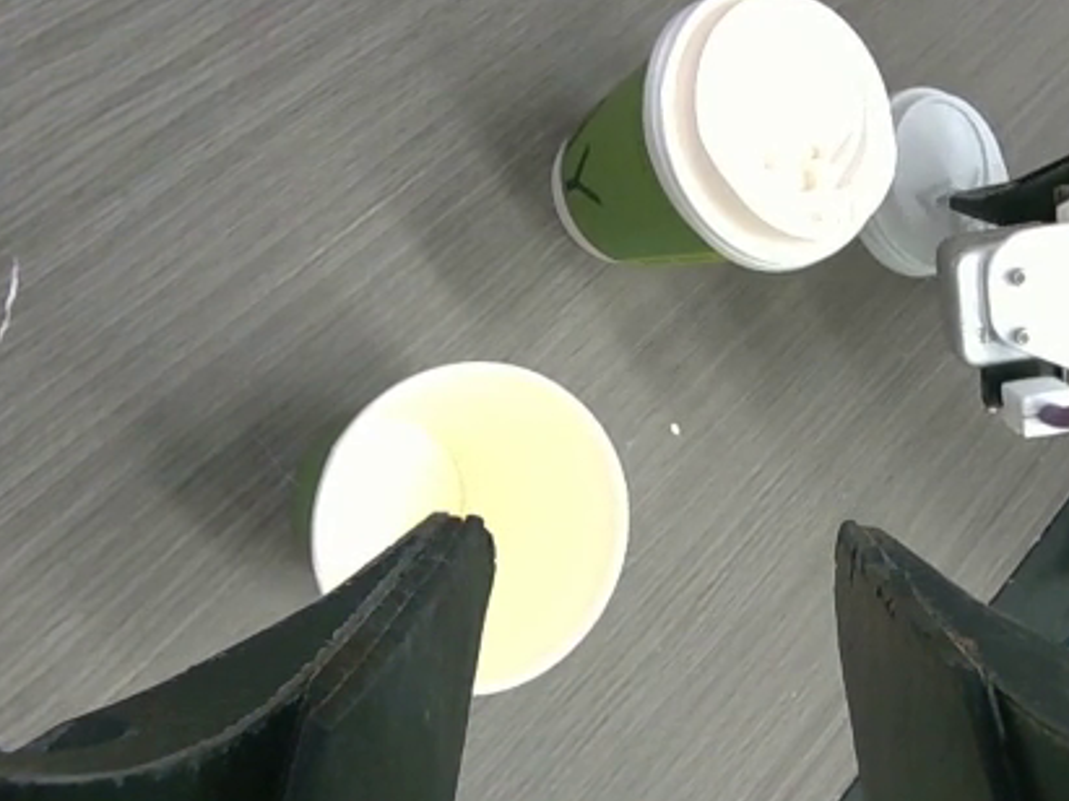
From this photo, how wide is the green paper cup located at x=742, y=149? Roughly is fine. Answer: 3 inches
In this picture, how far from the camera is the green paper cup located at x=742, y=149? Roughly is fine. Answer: 12 inches
